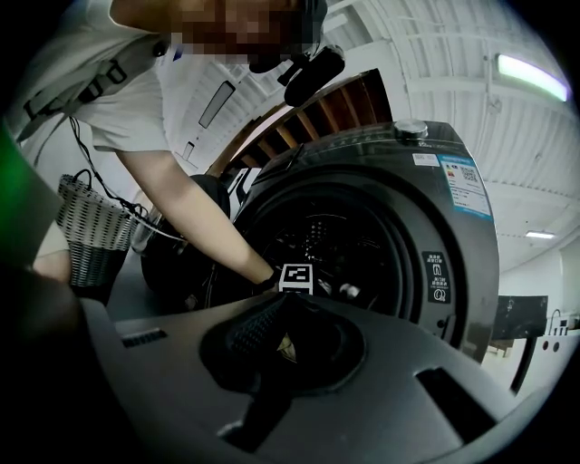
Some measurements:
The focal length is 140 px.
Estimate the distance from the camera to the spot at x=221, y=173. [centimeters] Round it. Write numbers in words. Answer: one hundred fifty-five centimetres
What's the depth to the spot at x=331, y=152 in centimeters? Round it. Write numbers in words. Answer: twenty-seven centimetres
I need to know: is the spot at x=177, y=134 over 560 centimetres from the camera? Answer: no
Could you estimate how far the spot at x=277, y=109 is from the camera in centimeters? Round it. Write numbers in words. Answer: one hundred forty-four centimetres
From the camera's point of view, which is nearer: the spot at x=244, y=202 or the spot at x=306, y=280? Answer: the spot at x=306, y=280
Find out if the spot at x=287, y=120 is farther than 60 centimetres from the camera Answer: yes
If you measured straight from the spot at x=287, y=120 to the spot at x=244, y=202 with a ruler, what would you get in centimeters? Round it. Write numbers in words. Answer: one hundred forty centimetres
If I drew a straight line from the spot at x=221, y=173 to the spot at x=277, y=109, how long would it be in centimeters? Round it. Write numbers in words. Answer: one hundred eleven centimetres
